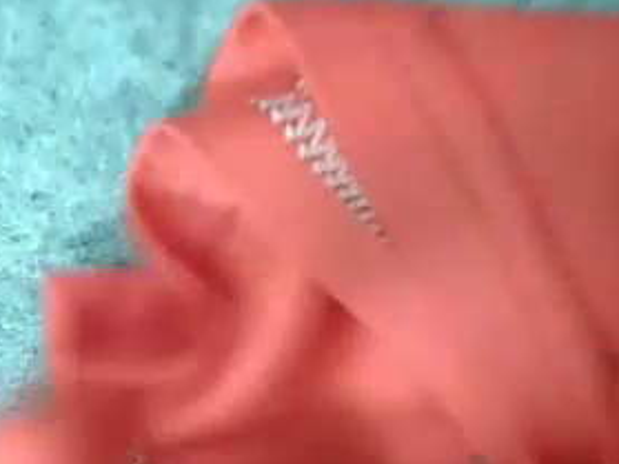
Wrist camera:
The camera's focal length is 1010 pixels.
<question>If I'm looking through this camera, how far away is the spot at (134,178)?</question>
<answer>147mm</answer>
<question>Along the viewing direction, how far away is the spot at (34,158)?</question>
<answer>150mm</answer>
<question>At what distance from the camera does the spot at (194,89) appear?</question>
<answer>145mm</answer>
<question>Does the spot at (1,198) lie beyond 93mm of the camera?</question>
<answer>yes</answer>
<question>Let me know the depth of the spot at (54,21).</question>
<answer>140mm</answer>
